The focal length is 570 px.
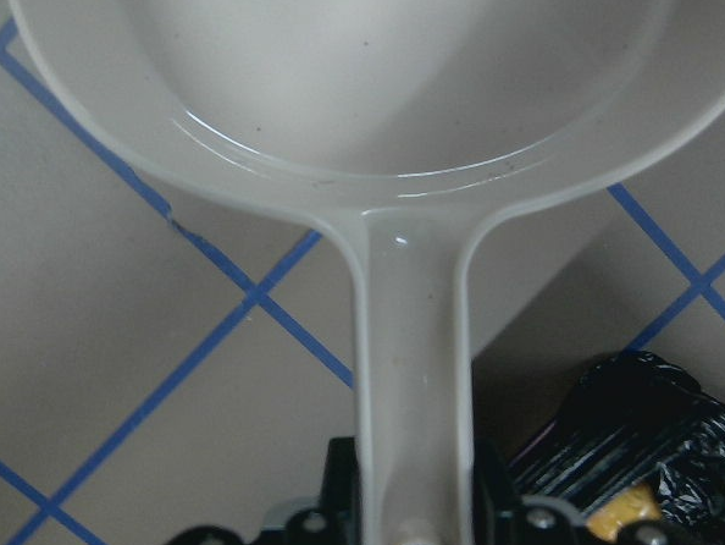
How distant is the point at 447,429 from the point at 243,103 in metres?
0.129

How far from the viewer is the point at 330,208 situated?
14.6 centimetres

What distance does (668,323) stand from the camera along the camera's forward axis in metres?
0.429

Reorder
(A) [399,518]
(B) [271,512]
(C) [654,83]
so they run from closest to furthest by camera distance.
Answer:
(A) [399,518], (C) [654,83], (B) [271,512]

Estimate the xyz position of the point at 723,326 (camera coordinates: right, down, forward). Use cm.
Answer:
(27.7, 4.2, 43.0)

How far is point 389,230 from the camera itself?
0.147 meters

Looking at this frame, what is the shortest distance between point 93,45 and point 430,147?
0.364 ft

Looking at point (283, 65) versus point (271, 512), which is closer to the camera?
point (283, 65)

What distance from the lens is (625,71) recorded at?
0.190 meters

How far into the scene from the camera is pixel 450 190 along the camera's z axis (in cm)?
18.4

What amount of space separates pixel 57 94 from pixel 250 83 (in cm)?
6.6

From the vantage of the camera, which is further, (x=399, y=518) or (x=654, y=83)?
(x=654, y=83)

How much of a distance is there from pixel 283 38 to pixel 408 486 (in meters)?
0.150

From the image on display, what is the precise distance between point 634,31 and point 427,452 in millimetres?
154

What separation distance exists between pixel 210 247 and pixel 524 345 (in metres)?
0.244

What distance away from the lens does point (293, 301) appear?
16.47 inches

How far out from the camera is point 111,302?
41.6 centimetres

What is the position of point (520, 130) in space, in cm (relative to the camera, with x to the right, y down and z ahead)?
(5.5, -4.9, 19.6)

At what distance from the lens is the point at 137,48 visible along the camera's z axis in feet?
0.615

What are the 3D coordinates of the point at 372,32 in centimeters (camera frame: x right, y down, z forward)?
(0.4, -8.3, 19.6)

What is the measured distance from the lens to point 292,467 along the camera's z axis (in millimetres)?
445

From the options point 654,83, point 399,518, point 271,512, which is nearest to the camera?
point 399,518
